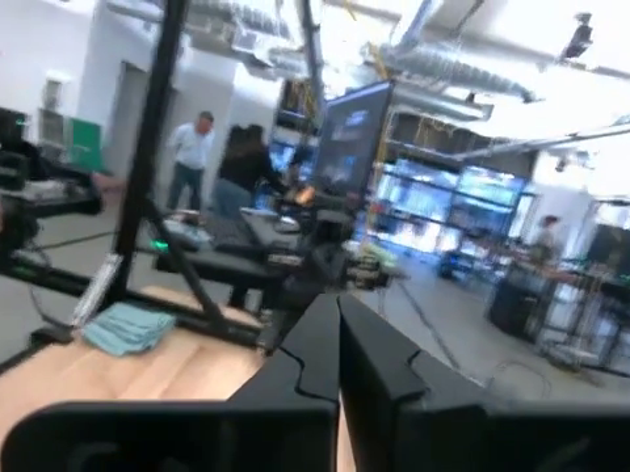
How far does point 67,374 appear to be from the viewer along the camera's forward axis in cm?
57.4

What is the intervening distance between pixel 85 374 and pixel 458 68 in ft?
14.377

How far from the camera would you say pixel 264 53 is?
16.349ft

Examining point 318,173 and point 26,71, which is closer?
point 318,173

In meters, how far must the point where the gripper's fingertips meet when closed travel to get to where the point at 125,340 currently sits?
0.678

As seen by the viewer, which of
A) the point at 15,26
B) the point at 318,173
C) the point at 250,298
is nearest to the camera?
the point at 250,298

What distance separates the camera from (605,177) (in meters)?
4.981

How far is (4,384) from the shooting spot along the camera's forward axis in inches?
20.39

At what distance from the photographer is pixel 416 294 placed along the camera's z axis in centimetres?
475.4

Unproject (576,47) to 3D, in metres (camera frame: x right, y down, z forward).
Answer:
(2.183, -1.570, 3.610)

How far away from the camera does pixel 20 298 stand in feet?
2.460

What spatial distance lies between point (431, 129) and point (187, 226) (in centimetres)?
469.9

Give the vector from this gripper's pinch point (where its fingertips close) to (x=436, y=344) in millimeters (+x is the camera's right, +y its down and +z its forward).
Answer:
(974, 857, 3358)

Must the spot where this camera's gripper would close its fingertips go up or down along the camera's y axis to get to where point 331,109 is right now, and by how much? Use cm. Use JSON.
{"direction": "up", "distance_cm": 46.3}

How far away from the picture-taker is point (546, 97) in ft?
13.410

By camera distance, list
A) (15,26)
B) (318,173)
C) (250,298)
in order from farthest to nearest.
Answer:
(15,26) → (318,173) → (250,298)

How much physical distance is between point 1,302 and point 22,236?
0.162 m

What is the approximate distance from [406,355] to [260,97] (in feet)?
17.955

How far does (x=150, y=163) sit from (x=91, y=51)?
505.6 centimetres

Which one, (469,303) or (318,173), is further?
(469,303)

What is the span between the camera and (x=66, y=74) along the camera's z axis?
4.667m

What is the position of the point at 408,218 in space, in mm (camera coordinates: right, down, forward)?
(1196, -224, 5492)

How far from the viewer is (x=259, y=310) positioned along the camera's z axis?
100.9 centimetres

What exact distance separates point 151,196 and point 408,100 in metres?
4.946

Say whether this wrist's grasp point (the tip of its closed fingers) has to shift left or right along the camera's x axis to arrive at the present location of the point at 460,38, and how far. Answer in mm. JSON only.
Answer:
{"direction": "right", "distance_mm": 1349}

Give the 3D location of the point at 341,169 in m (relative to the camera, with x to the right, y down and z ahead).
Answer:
(0.082, -0.202, 1.308)

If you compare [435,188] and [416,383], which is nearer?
[416,383]
